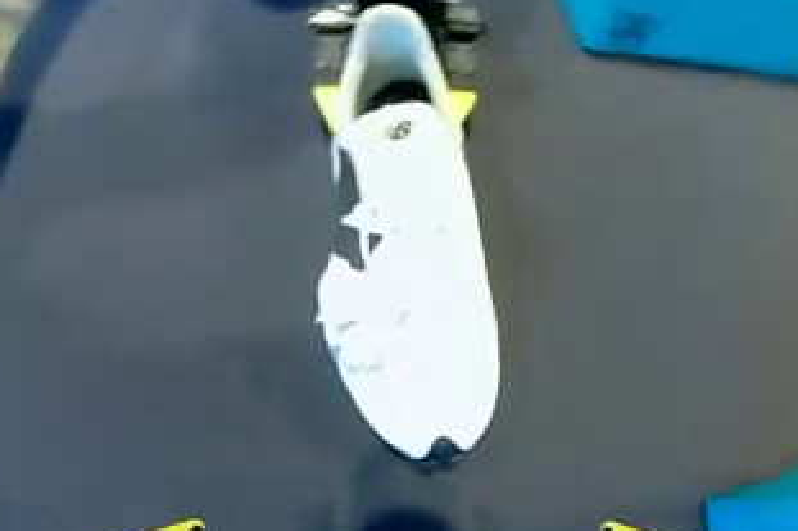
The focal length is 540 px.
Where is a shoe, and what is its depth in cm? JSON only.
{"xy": [406, 309], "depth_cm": 30.0}
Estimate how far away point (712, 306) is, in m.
0.376
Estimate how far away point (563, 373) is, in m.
0.363
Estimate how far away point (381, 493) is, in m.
0.341
